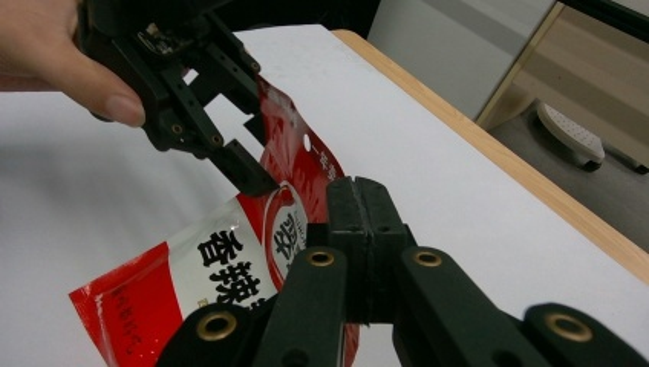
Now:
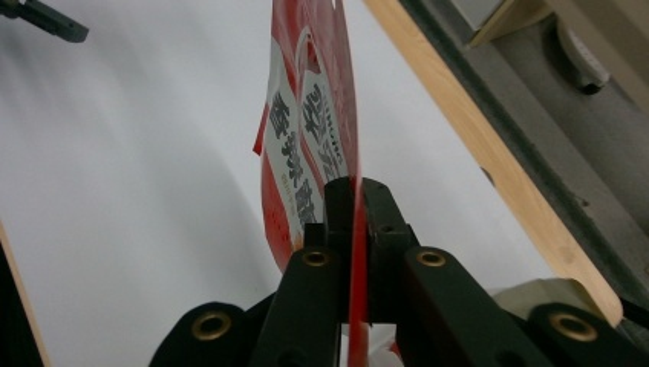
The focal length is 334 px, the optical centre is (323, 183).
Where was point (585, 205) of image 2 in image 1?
hidden
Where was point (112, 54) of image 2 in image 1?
[150, 159]
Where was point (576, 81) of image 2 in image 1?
[574, 161]
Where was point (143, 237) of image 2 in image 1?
out of view
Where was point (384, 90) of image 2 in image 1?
[459, 173]
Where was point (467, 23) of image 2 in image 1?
hidden
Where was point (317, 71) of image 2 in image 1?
moved
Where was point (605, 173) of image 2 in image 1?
[644, 247]
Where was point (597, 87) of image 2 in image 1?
[597, 164]
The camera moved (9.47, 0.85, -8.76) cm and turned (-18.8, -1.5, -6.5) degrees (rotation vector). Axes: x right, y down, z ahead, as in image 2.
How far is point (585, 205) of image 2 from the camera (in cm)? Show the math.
Match in image 1: hidden, so can't triangulate
Depth by eye ~ 130.1 cm
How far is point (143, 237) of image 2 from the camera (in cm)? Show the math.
Match in image 1: out of view, so can't triangulate
Depth by eye ~ 30.9 cm
